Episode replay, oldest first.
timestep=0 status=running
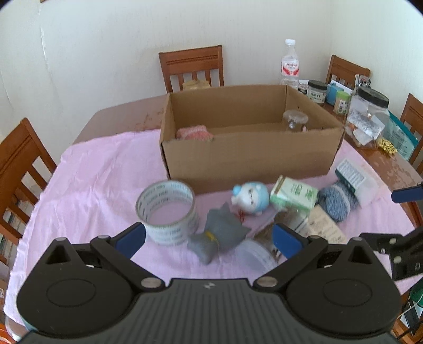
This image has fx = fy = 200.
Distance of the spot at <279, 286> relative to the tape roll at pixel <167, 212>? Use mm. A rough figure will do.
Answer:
255 millimetres
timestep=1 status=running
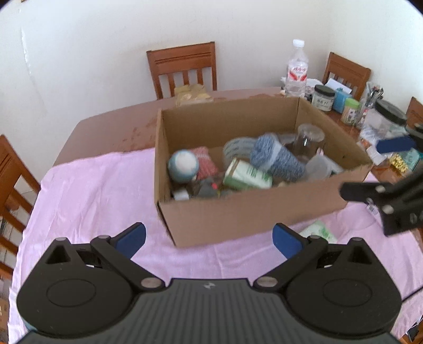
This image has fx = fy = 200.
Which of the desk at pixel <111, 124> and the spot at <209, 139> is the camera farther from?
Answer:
The desk at pixel <111, 124>
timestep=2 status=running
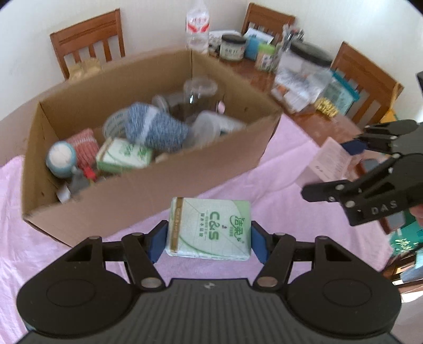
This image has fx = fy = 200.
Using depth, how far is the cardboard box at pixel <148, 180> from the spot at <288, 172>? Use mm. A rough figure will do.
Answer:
215 millimetres
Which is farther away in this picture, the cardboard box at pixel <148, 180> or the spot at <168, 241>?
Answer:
The cardboard box at pixel <148, 180>
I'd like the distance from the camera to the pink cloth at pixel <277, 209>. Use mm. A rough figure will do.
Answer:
253 millimetres
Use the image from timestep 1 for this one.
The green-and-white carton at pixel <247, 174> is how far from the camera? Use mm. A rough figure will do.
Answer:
256 millimetres
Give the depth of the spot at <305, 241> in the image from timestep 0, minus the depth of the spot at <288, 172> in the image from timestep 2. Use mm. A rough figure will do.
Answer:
-190 millimetres
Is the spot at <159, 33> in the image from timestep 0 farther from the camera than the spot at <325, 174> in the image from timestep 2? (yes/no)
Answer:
Yes
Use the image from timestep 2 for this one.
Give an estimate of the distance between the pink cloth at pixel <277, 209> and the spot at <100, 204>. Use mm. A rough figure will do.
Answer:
213 millimetres
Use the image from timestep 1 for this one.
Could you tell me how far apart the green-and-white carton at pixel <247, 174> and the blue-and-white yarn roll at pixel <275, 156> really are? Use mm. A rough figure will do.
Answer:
45 millimetres
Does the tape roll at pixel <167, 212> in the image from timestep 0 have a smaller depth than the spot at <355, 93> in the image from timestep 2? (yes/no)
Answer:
Yes
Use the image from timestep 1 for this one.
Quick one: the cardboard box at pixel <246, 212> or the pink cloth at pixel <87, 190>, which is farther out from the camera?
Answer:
The pink cloth
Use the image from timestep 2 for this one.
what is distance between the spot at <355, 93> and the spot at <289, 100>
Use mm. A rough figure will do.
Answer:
342 millimetres
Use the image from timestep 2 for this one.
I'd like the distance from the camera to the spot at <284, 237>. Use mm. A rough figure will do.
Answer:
95 millimetres
